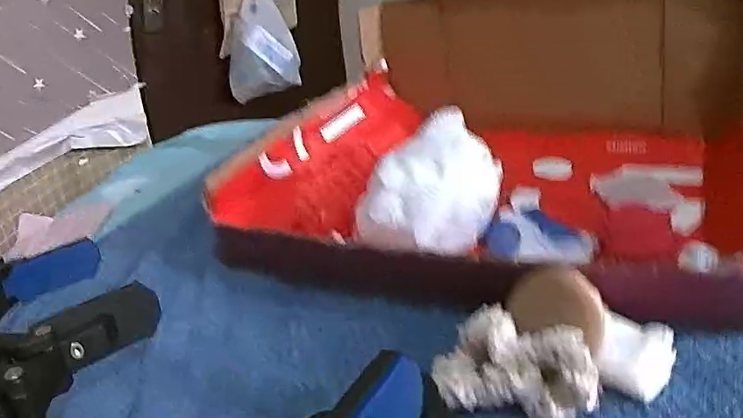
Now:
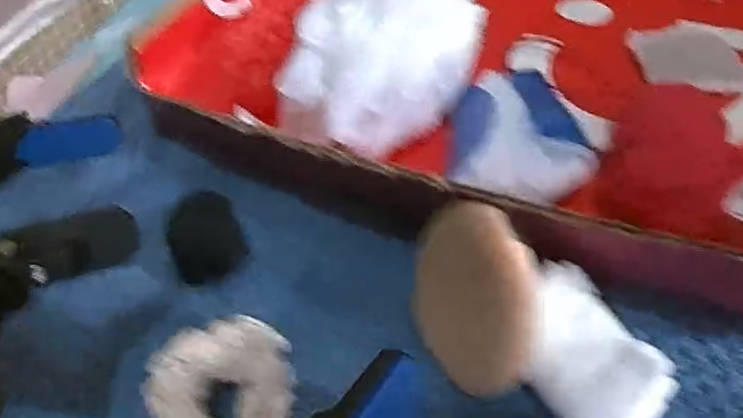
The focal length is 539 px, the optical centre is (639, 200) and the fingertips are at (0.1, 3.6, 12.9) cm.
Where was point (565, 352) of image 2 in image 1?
[615, 342]
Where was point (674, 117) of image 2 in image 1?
[634, 223]
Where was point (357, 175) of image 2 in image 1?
[447, 266]
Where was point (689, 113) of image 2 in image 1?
[643, 220]
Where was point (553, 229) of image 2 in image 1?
[592, 276]
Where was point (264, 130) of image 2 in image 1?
[362, 244]
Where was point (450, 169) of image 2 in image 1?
[511, 259]
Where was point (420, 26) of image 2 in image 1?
[468, 174]
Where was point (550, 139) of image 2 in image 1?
[563, 242]
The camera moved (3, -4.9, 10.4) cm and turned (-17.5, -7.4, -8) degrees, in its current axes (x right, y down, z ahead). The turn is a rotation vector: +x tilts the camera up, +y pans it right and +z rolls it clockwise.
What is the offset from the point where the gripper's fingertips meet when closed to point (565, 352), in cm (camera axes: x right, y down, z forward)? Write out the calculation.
Same point in image 1: (615, 342)
Lens distortion: small
With the camera's turn undone = (615, 342) rotated by (17.5, 7.4, 8) degrees = (677, 175)
Disparity in y = 175 - 352 = -177 px
Pixels from centre = 175 - 200 = -25 px
Depth = (focal length * move down - pixels from centre * move ahead) / disparity = (539 * (-4.9) - (-25) * 10.4) / (-177) = (-2641.1 - (-260)) / (-177) = -2381.1 / (-177) = 13.5 cm
Right of the camera = (x - centre x) * depth / focal length = (565 - 639) * 13.5 / 539 = -1.9 cm
Down from the camera = (y - centre y) * depth / focal length = (352 - 200) * 13.5 / 539 = 3.8 cm
Offset = (right, down, depth) - fingertips = (-1.9, 3.8, 13.5) - (0.1, 3.6, 12.9) = (-2.0, 0.2, 0.6) cm
Between the fingers? maybe
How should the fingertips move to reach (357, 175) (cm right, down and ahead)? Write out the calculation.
Same point in image 1: (447, 266)
Lens distortion: too large to triangulate
Depth by eye: about 15.5 cm
Right of the camera: about -9.0 cm
Down from the camera: about -0.8 cm
Offset = (right, down, depth) - fingertips = (-9.0, -0.8, 15.5) - (0.1, 3.6, 12.9) = (-9.1, -4.4, 2.6) cm
Between the fingers? no
